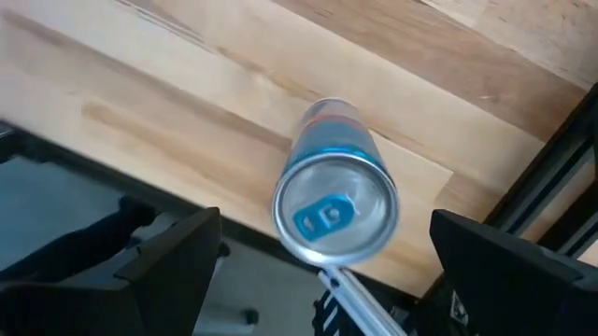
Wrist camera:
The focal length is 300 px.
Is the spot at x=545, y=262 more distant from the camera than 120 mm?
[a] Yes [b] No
[b] No
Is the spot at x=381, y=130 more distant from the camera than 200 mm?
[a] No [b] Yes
[b] Yes
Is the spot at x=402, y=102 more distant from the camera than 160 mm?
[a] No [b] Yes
[b] Yes
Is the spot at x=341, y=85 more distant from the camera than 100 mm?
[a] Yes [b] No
[a] Yes
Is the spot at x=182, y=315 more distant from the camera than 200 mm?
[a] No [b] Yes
[a] No
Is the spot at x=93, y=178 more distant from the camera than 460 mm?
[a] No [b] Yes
[a] No
